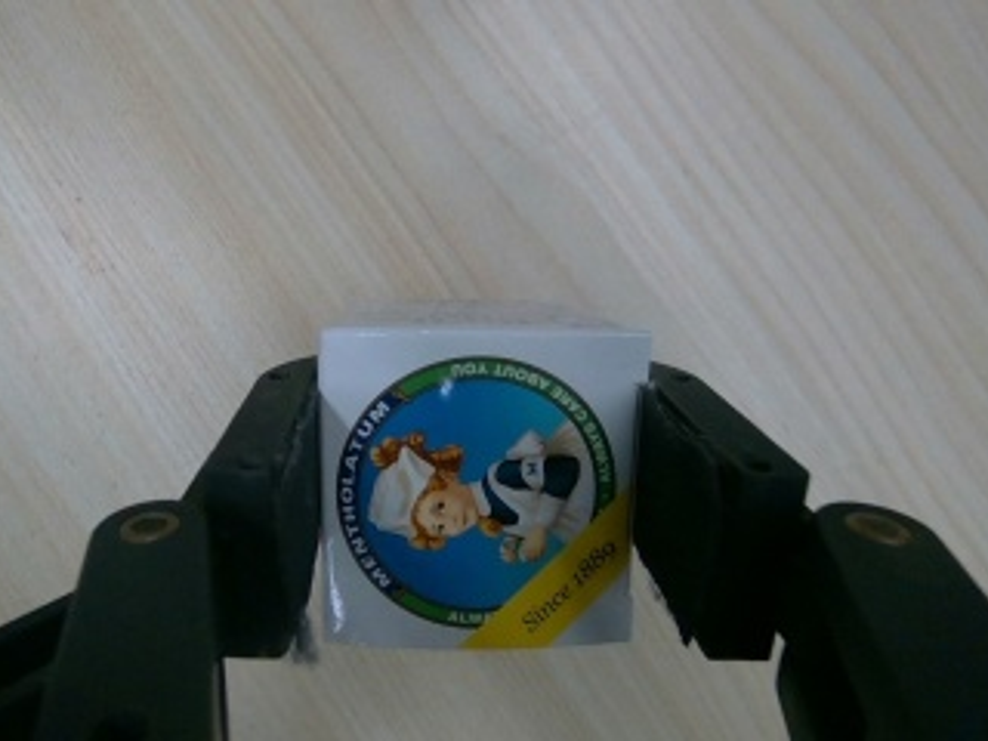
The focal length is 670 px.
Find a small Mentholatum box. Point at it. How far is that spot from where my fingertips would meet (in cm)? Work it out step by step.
Where the fingertips would meet: at (468, 409), depth ≈ 11.2 cm
Small Mentholatum box: at (483, 393), depth ≈ 7.6 cm
Forward = object depth − fingertip depth = 7.6 − 11.2 = -3.6 cm
Right of the fingertips ≈ -0.1 cm
Down from the fingertips ≈ -0.4 cm
Total distance = √(forward² + right² + down²) = √((-3.6)² + (-0.1)² + (-0.4)²) = 3.6 cm
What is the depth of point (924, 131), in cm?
19.4
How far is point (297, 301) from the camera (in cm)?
17.9
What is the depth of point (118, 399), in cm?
17.5
